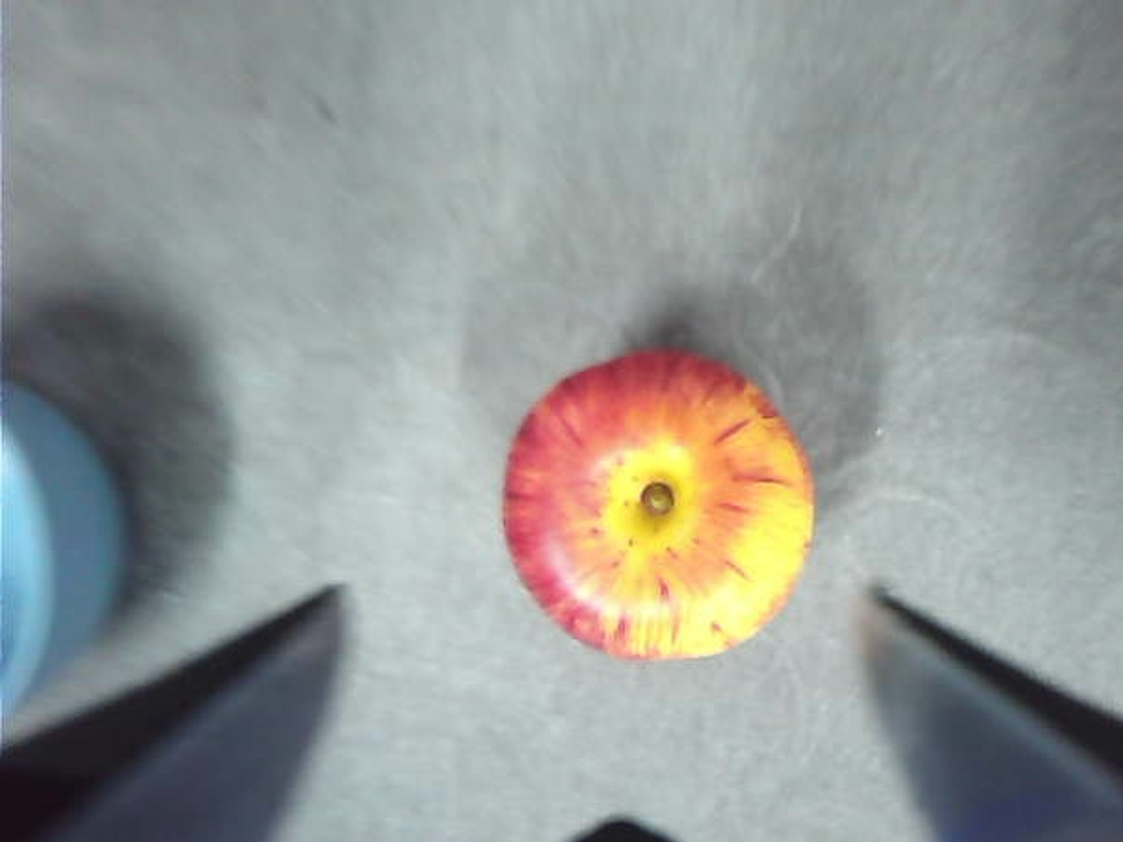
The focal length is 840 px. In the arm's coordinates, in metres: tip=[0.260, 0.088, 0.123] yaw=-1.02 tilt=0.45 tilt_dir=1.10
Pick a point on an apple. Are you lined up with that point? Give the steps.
Apple: at (659, 484)
Where the gripper would land: (661, 567)
Gap right in the picture: about -0.001 m
Gap up in the picture: about 0.018 m
Picture right, in the arm's axes = (cos(yaw), sin(yaw)) = (cos(-1.02), sin(-1.02)) = (0.523, -0.852)
Picture up, in the arm's axes = (-sin(yaw), cos(yaw)) = (0.852, 0.523)
Move = gap right * picture right + gap up * picture up = -0.001 * (0.523, -0.852) + 0.018 * (0.852, 0.523) = (0.015, 0.010) m
Target = tip + move = (0.260, 0.088) + (0.015, 0.010) = (0.275, 0.098) m
Length of the move = sqrt(0.015^2 + 0.010^2) = 0.018 m
Lined up (within 0.02 m)? 0.018 < 0.02, so yes
